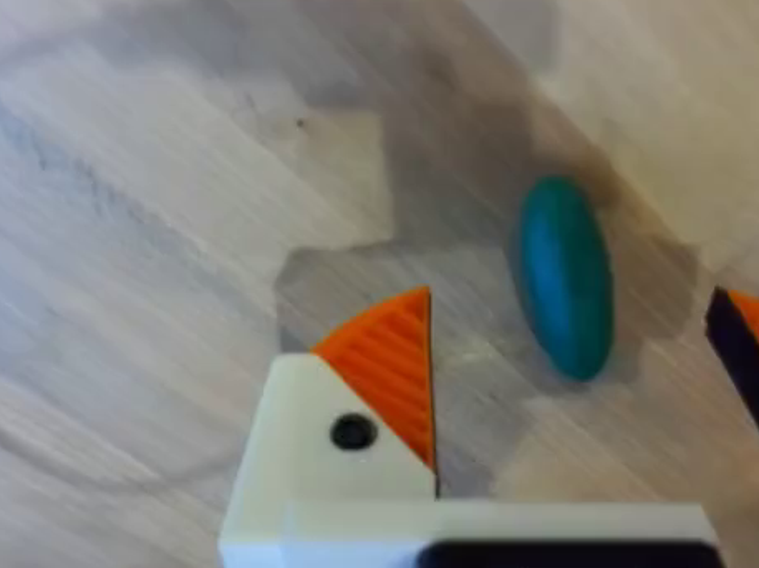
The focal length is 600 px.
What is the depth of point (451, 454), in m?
0.281
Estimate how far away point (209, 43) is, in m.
0.217
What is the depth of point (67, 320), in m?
0.235
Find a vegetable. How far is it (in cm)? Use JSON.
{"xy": [564, 275], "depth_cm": 23.2}
